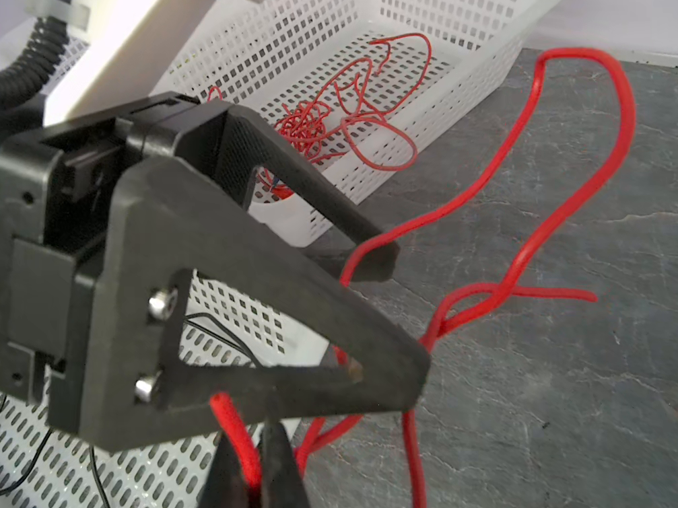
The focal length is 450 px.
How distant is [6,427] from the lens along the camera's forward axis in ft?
1.129

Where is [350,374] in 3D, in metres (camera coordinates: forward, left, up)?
(0.123, -0.002, -0.028)

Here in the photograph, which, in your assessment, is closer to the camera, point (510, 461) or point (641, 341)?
point (510, 461)

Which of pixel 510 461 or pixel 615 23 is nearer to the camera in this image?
pixel 510 461

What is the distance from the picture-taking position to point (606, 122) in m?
0.444

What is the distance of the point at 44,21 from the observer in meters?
0.097

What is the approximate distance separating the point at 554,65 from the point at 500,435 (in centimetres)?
34.9

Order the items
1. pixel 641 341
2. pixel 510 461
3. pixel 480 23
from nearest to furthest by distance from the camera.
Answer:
pixel 510 461, pixel 641 341, pixel 480 23

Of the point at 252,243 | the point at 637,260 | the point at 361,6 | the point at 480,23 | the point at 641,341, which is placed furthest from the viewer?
the point at 361,6

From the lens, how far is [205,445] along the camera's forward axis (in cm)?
32.5

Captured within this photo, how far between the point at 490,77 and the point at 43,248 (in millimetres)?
419

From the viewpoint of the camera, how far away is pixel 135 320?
0.322 ft

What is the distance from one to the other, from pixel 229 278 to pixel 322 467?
0.255m

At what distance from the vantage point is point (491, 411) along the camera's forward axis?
0.333 metres

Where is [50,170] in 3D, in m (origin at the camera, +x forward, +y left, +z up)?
(0.086, 0.061, 0.016)

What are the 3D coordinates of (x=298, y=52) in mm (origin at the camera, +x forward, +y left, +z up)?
(525, 49, 230)

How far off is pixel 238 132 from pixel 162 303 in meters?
0.079

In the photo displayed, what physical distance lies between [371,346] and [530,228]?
0.318 meters

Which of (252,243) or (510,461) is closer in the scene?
(252,243)

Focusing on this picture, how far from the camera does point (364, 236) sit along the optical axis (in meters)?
0.172

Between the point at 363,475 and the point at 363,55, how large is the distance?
414mm

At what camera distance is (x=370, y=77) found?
1.671 feet

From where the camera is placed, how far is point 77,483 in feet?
1.055
